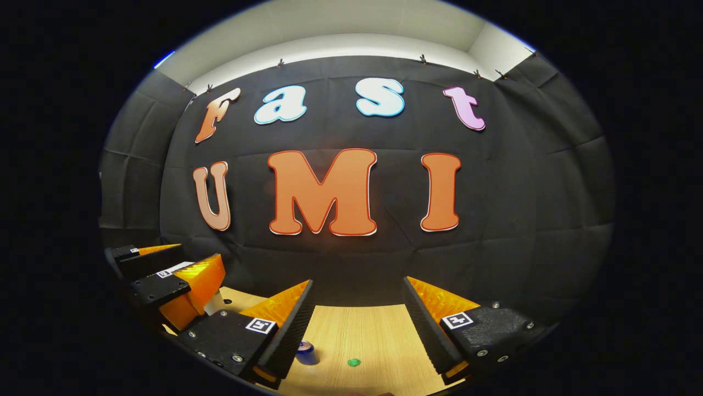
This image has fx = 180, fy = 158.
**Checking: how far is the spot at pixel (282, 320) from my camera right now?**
It's 7.3 centimetres away.

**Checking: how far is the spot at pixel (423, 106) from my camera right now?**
It's 51.6 centimetres away.

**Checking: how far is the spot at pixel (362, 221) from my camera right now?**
It's 51.7 centimetres away.

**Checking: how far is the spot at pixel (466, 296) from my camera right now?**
It's 54.4 centimetres away.

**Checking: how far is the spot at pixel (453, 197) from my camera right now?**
It's 51.3 centimetres away.

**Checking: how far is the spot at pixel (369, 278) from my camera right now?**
It's 54.5 centimetres away.

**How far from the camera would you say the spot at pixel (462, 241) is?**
52.5 centimetres from the camera.

